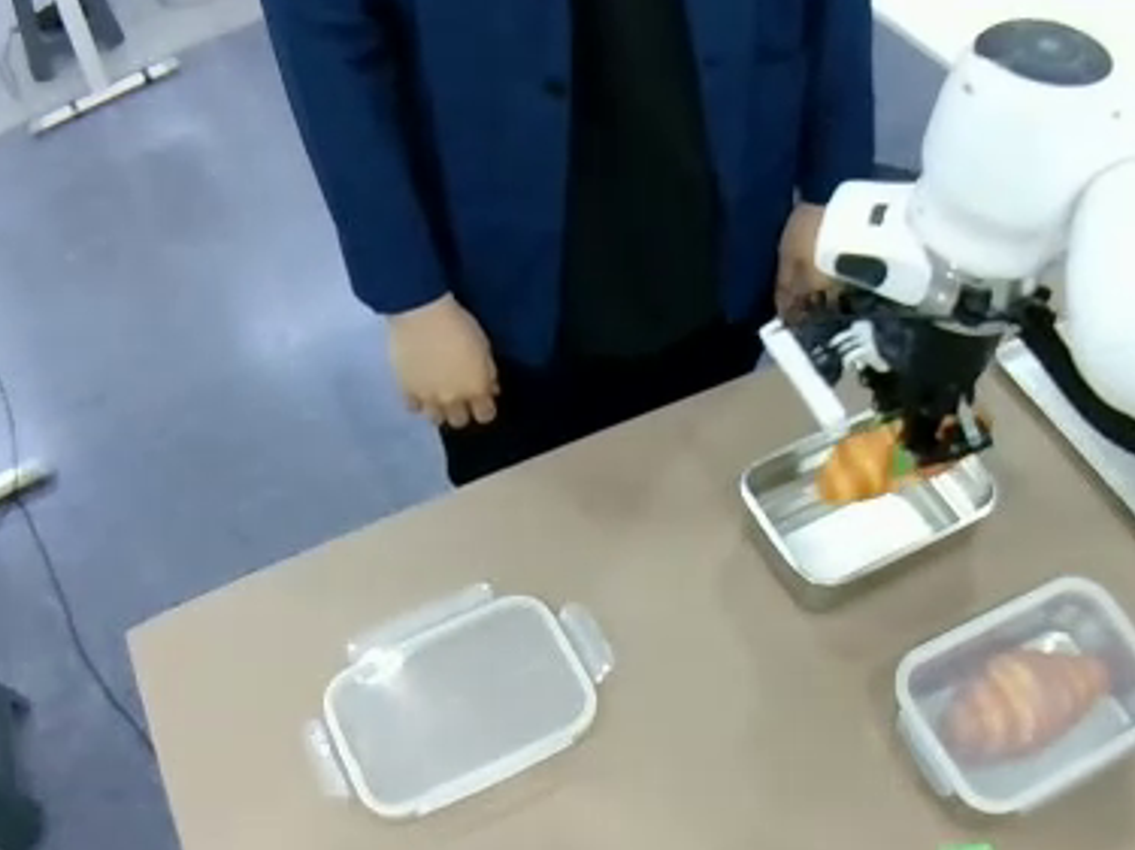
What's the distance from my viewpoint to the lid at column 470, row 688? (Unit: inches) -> 31.6 in.
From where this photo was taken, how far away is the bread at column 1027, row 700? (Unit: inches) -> 29.8 in.
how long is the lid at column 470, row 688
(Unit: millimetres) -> 218 mm.
